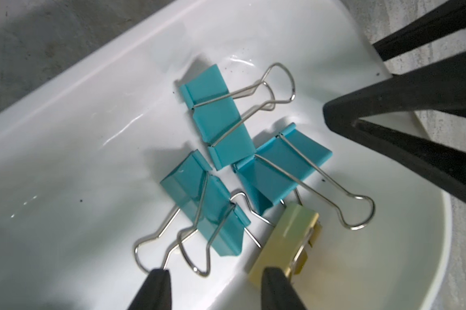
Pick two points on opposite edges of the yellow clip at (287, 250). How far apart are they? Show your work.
Real span ≈ 2.4 cm
Edges: (268, 239), (305, 260)
Span in the image = √((305 - 268)² + (260 - 239)²) = 43 px
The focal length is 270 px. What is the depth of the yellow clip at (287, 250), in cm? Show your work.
Depth = focal length × real span / span in the image = 270 × 2.4 / 43 = 15.1 cm
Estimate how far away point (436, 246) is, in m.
0.131
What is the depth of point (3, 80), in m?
0.134
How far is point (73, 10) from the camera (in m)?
0.150
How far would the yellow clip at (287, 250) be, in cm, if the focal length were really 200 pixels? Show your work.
Depth = focal length × real span / span in the image = 200 × 2.4 / 43 = 11.2 cm
